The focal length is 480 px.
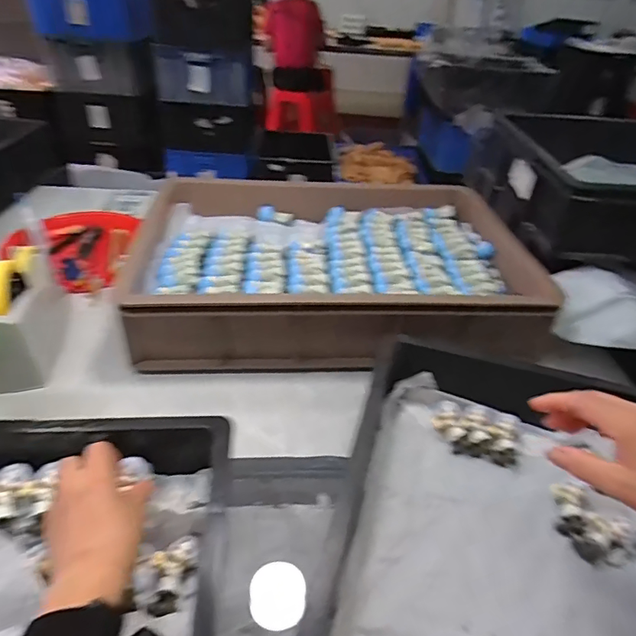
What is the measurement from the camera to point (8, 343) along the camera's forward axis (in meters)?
0.542

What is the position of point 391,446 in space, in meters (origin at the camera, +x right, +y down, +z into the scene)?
(0.080, 0.141, 0.526)

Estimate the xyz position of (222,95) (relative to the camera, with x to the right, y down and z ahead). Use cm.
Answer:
(-38.0, -88.8, 191.3)

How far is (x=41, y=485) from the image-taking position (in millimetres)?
418

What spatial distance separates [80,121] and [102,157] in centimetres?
16.1

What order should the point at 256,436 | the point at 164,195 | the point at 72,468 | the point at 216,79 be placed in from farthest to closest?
the point at 216,79, the point at 164,195, the point at 256,436, the point at 72,468

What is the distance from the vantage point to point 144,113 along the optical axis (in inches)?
78.25

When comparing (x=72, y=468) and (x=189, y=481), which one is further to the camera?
(x=189, y=481)

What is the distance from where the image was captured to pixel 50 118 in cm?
202.3

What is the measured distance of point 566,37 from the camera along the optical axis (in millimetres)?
2221

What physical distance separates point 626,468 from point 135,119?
215.5 centimetres

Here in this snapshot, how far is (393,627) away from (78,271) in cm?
65.2

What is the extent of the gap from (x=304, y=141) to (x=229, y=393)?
7.001 feet

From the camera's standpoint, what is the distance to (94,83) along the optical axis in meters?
1.943

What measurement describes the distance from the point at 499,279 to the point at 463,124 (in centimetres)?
120.6

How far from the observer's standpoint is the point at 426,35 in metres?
2.498

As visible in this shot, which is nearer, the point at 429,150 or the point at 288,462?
the point at 288,462

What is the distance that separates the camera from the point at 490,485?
1.644 feet

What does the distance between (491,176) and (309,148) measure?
5.736ft

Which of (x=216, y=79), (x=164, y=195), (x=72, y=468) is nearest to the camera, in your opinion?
(x=72, y=468)

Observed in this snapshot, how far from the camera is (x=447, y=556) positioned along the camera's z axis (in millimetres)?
435

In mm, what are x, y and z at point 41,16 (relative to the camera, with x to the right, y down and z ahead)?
(-1056, -1152, 1829)

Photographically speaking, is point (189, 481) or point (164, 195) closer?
point (189, 481)
